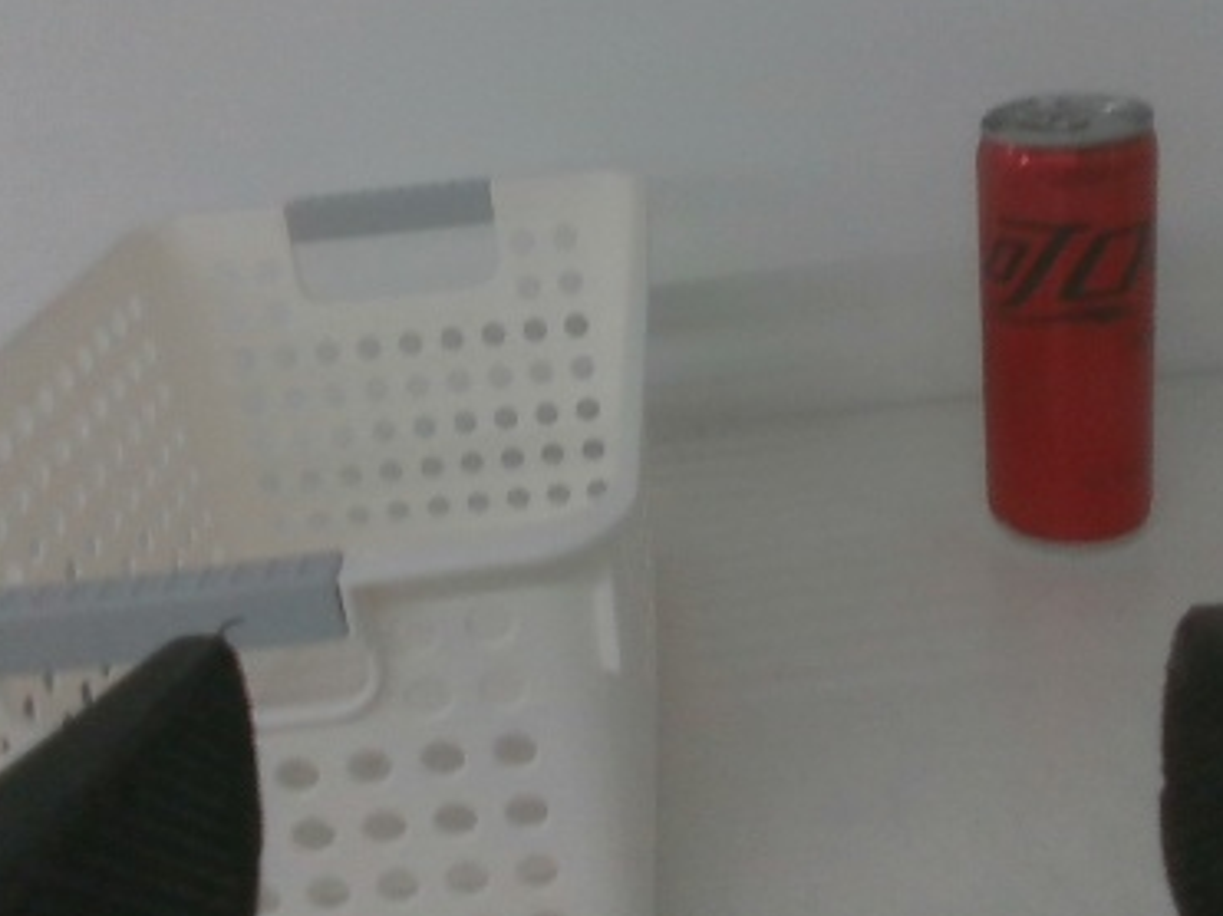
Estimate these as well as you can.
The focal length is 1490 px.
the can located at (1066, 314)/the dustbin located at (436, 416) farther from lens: dustbin
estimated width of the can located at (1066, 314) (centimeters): 5.3
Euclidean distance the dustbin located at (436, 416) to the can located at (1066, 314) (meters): 0.226
